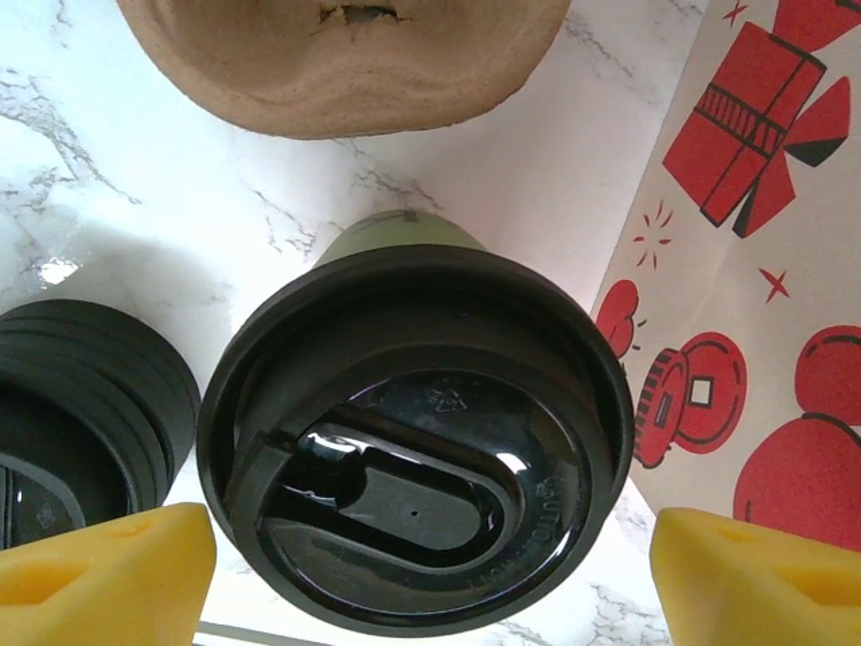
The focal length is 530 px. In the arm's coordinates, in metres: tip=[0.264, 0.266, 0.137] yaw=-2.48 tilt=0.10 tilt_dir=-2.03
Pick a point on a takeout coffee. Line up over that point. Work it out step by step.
Takeout coffee: at (417, 456)
Going straight down, the gripper lands at: (432, 519)
Gap right in the image ≈ -0.003 m
Gap up in the image ≈ 0.015 m
Image right, in the arm's axes = (cos(yaw), sin(yaw)) = (cos(-2.48), sin(-2.48)) = (-0.789, -0.614)
Image up, in the arm's axes = (-sin(yaw), cos(yaw)) = (0.614, -0.789)
Move = gap right · image right + gap up · image up = -0.003 · (-0.789, -0.614) + 0.015 · (0.614, -0.789) = (0.012, -0.010) m
Target = tip + move = (0.264, 0.266) + (0.012, -0.010) = (0.276, 0.256) m
Distance to move = √(0.012² + (-0.010)²) = 0.016 m
Lined up before the move (within 0.02 m)? 0.016 < 0.02, so yes
